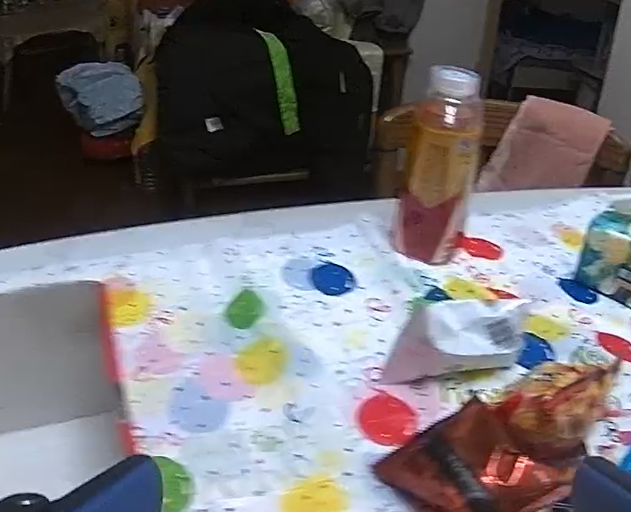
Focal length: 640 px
(1) Tell which is farther away: the juice bottle seen at 440,165 or the orange crisp bag seen at 562,403. Format: JSON
Solution: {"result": "juice bottle"}
(2) Of the crumpled white wrapper seen at 460,335 and the red foil packet seen at 474,487, which has the smaller depth? Format: JSON
Solution: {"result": "red foil packet"}
(3) For this photo, is pixel 0,33 or pixel 309,99 closer to the camera? Format: JSON
Solution: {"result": "pixel 309,99"}
(4) how about pixel 43,184, is it farther than 1.4 m from the camera
Format: JSON
Solution: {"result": true}
(5) For this image, is the camera closer to pixel 274,386 or not, when compared with pixel 236,65? Format: JSON
Solution: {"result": true}
(6) Under 4 m from the camera, pixel 294,91? Format: JSON
Solution: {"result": true}
(7) Estimate the true distance between the red foil packet seen at 474,487 and the juice bottle seen at 440,165. (in m) Format: JSON
Solution: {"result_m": 0.31}
(8) Tell me the distance from the camera to pixel 399,26. (in m) Format: JSON
Solution: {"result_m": 2.06}
